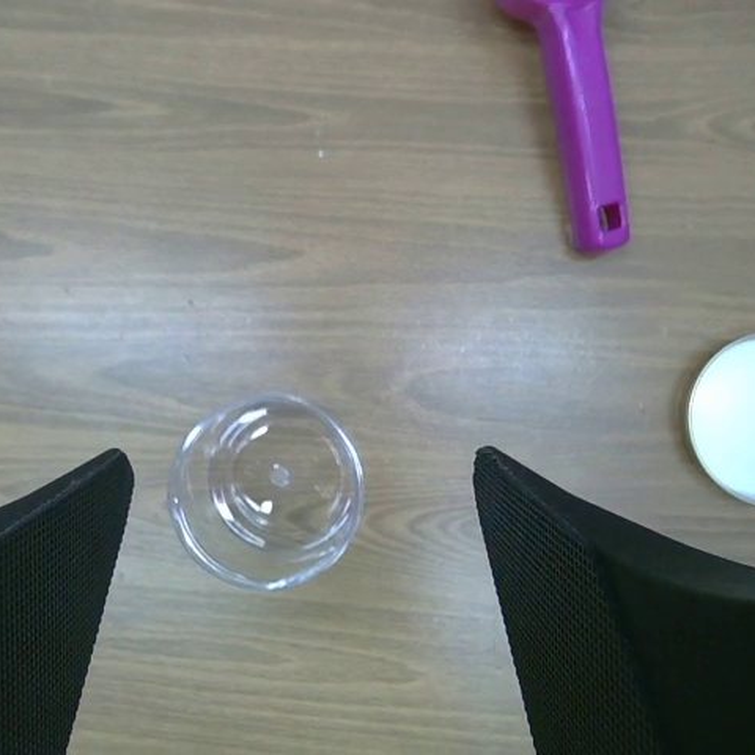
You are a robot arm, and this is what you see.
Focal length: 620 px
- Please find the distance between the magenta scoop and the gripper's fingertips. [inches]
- Distance is 10.0 in.
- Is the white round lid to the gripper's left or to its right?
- Right, that's it.
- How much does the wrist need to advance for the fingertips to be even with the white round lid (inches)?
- Looks like 3.9 in.
